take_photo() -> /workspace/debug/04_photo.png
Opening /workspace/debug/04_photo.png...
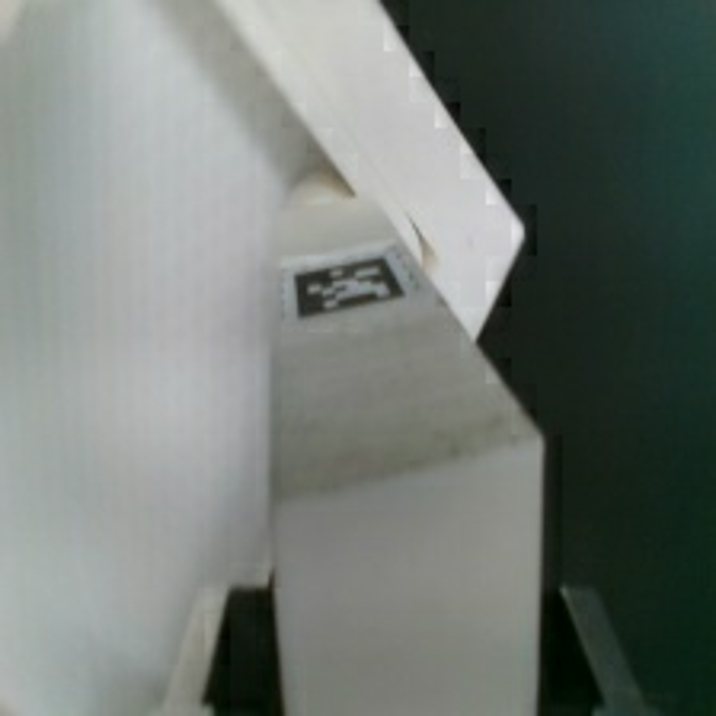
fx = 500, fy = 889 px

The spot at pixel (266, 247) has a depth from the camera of 17.7cm.
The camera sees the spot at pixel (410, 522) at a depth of 6.2cm.
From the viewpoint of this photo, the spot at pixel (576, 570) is 22.3cm away.
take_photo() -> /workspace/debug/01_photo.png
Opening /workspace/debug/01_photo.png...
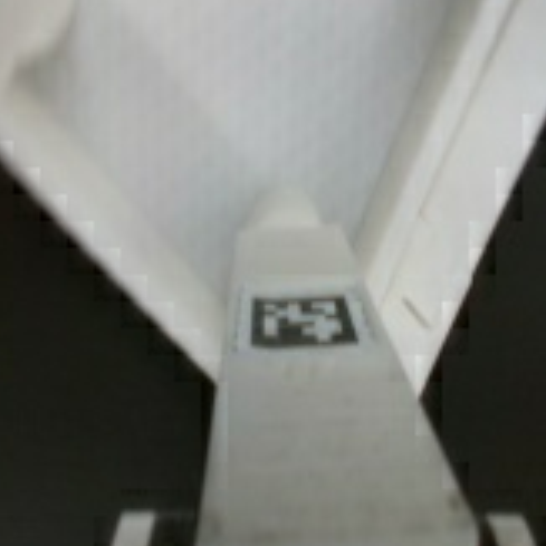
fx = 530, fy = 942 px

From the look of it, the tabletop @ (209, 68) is 17.9cm from the camera.
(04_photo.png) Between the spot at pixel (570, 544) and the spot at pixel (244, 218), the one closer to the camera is the spot at pixel (244, 218).
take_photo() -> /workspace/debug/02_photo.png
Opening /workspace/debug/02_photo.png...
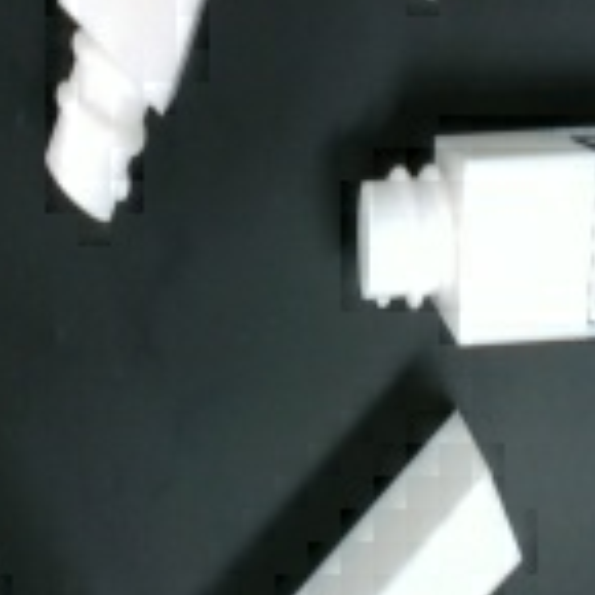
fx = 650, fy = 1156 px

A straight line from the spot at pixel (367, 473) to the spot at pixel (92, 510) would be 9.4cm long.
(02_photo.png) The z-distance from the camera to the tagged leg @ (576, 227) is 18.7cm.
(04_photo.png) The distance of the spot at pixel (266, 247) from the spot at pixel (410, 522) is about 12.5cm.
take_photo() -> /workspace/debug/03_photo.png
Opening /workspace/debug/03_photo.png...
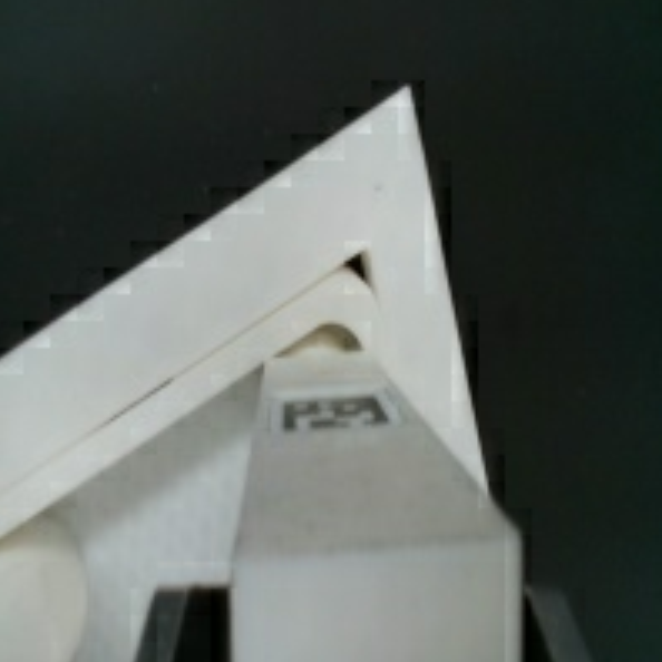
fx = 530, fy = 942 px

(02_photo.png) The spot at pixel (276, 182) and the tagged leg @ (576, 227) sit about 8.9cm from each other.
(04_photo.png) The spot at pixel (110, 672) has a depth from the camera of 20.0cm.
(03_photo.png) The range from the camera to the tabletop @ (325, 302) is 15.8cm.
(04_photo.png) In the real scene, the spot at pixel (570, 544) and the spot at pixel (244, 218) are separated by 15.7cm, point to point.
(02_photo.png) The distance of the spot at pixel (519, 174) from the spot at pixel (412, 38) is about 4.3cm.
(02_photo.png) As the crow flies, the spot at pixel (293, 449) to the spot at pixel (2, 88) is 11.2cm.
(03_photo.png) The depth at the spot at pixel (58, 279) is 17.7cm.
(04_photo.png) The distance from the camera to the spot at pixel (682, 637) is 23.9cm.
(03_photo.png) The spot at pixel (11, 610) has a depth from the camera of 14.0cm.
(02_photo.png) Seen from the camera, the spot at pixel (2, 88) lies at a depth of 19.6cm.
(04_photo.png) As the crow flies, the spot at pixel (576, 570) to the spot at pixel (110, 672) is 19.6cm.
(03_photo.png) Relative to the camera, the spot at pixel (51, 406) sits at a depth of 15.5cm.
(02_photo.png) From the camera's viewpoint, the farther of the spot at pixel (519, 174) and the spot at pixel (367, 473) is the spot at pixel (367, 473).
